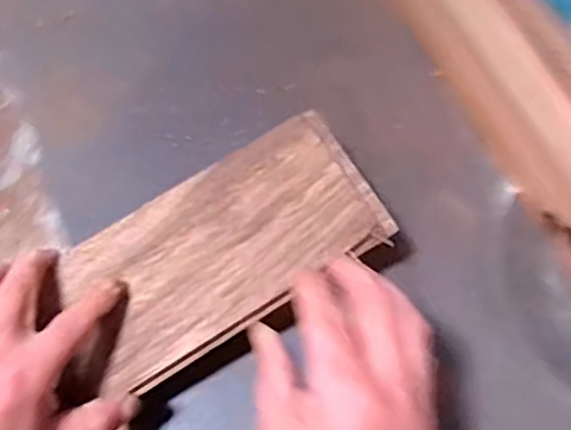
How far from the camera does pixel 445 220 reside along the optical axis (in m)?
0.495

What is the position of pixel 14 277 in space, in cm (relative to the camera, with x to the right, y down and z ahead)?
(-16.2, 3.7, 39.4)

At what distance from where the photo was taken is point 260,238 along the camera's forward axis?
16.82 inches

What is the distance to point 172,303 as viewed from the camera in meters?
0.417

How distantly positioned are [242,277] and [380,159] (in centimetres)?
16.0

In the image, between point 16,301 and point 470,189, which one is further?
point 470,189

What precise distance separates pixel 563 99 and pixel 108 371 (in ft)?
1.060

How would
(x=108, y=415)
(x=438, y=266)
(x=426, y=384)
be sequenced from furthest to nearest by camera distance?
(x=438, y=266), (x=108, y=415), (x=426, y=384)

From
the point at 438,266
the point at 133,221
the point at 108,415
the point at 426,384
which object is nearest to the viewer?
the point at 426,384

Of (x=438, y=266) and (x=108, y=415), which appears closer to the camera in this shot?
(x=108, y=415)

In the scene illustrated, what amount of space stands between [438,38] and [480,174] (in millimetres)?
106

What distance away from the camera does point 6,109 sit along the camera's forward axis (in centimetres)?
136.6

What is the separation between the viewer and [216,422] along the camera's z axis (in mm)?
431

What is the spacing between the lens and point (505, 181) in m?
0.497

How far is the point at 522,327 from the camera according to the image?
0.462 metres

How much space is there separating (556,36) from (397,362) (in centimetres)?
23.8

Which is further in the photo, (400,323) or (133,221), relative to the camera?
(133,221)

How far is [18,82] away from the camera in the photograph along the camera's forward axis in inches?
54.22

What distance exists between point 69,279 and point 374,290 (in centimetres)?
19.7

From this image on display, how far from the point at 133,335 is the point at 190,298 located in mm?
41

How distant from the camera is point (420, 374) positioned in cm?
32.8

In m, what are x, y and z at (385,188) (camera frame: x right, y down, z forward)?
(0.076, -0.020, 0.507)

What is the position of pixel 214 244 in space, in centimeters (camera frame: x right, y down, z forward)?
(-4.6, 1.9, 42.6)
